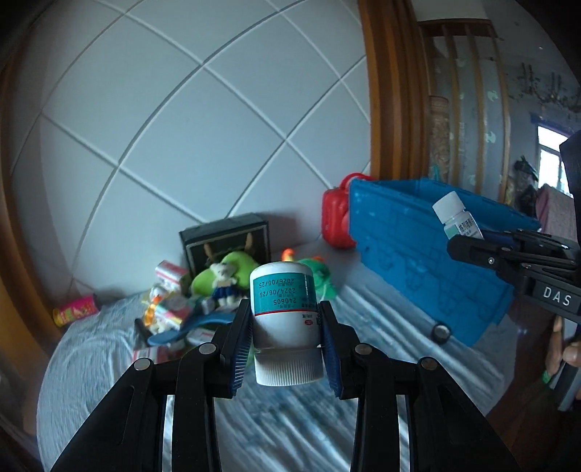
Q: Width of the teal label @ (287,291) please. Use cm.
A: 1.8 cm
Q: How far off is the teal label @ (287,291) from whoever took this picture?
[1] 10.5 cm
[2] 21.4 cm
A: [1] 10.5 cm
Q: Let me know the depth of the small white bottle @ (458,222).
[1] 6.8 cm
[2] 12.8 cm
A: [2] 12.8 cm
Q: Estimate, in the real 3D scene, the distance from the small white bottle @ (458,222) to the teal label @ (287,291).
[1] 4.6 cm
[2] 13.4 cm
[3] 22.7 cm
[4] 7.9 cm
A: [2] 13.4 cm
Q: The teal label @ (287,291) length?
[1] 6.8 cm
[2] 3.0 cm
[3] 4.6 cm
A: [2] 3.0 cm
